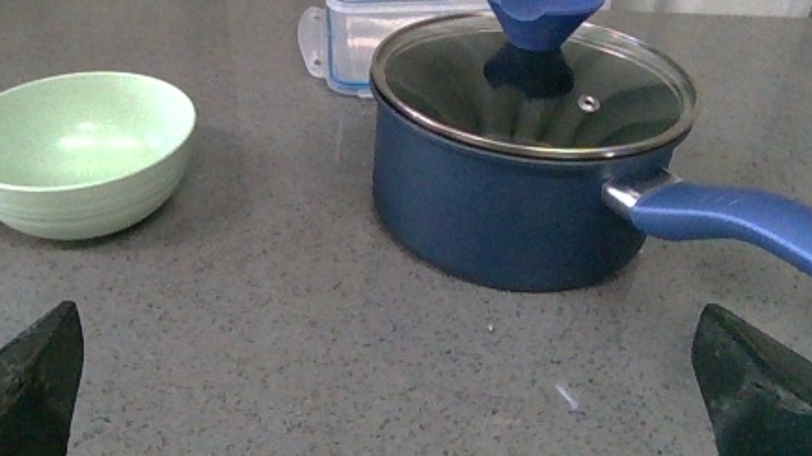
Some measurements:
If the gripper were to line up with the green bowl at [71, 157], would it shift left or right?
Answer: left
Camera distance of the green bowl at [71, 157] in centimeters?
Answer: 47.2
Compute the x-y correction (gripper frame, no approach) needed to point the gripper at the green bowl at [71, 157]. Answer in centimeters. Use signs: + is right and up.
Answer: -16.4, -16.8
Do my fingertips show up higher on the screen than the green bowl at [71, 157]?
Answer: no
